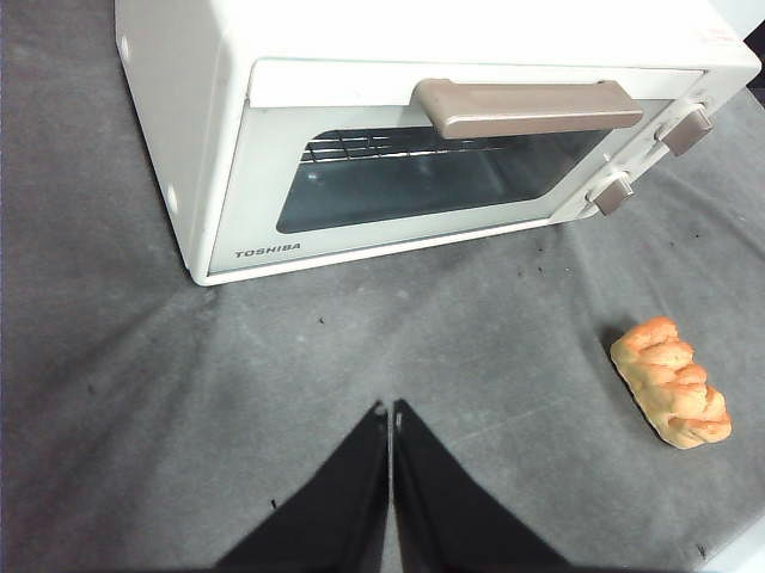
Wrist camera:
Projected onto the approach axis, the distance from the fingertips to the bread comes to 251 mm.
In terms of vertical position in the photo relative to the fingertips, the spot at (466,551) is further down.
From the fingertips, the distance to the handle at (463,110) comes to 161 mm.
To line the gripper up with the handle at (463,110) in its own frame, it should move 30 mm to the right and 60 mm up.
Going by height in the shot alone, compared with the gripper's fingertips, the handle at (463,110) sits higher.
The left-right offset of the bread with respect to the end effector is 214 mm to the right.
